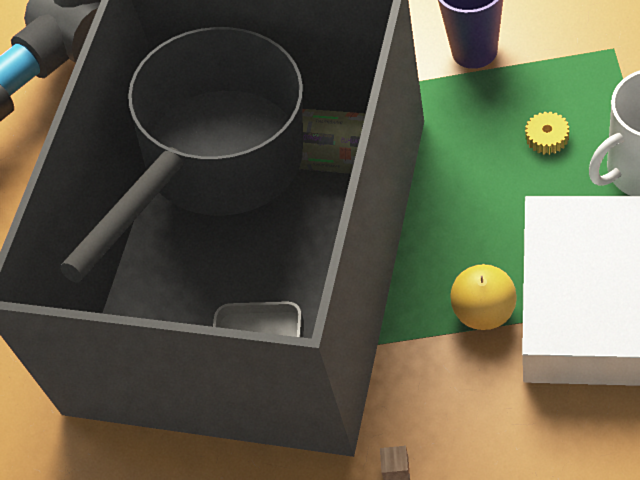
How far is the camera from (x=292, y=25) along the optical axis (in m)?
1.263

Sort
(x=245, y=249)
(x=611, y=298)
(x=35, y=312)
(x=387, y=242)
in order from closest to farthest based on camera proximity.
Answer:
(x=35, y=312) → (x=611, y=298) → (x=387, y=242) → (x=245, y=249)

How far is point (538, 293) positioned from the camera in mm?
1162

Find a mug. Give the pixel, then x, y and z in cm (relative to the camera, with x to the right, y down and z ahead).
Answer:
(622, 140), at (29.5, -9.7, 120.7)

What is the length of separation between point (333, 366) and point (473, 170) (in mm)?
367

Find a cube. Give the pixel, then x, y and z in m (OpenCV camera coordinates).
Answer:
(395, 463), at (0.069, 0.204, 1.129)

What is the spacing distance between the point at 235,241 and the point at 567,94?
0.398 meters

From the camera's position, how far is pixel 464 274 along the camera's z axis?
119.2cm

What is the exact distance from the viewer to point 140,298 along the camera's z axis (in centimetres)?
129.2

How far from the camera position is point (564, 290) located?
1.159m

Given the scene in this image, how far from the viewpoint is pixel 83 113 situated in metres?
1.198

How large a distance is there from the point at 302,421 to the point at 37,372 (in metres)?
0.253

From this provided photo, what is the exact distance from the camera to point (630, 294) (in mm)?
1147

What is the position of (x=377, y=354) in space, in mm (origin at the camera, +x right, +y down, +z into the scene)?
(57, 113, 1219)

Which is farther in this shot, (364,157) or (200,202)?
(200,202)

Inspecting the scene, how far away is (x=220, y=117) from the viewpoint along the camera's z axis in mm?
1306

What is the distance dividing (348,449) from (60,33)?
59.2cm

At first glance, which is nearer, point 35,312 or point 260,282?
point 35,312

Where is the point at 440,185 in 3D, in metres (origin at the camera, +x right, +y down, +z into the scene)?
(0.128, -0.058, 1.316)
